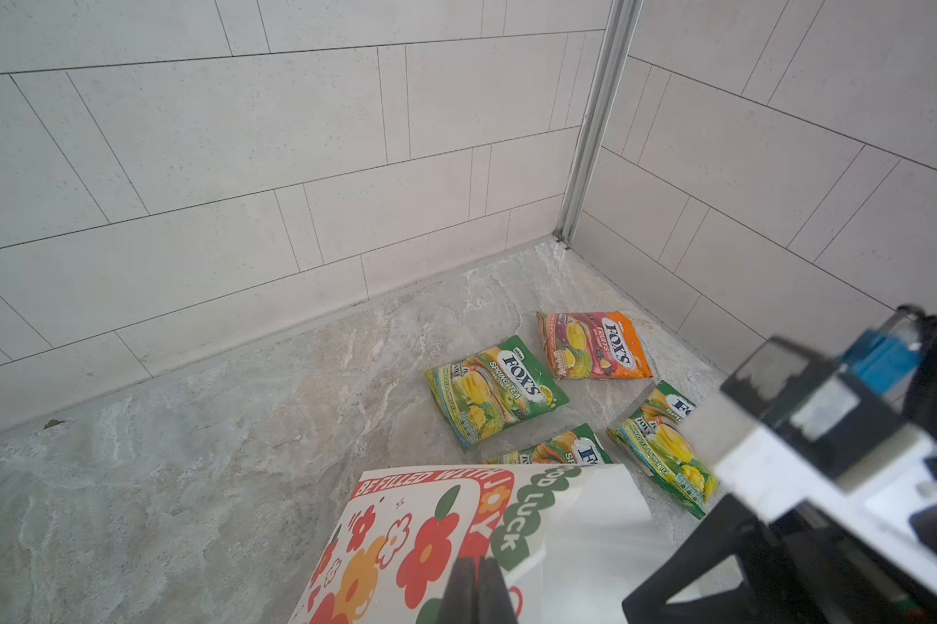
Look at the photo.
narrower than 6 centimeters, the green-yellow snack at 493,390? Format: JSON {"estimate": false}
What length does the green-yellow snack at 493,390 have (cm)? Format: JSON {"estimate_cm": 16.3}
